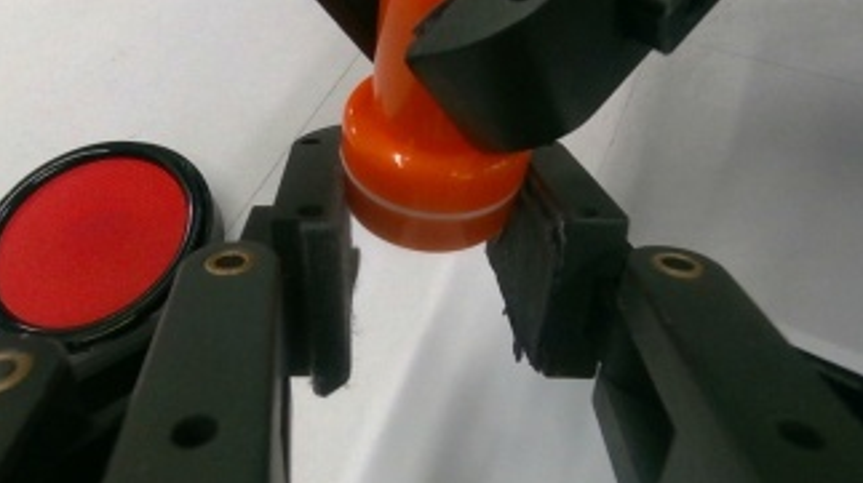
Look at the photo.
I'm curious, is the red disc wider than 13 centimetres? Answer in JSON.
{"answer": false}
Judging by depth from the camera, is the orange cap @ 431,188 farther or closer than the red disc? Answer in JSON.
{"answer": "closer"}
The red disc doesn't move. Which way, right or left, does the orange cap @ 431,188 need to travel in the image to reach it? Answer in JSON.
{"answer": "left"}
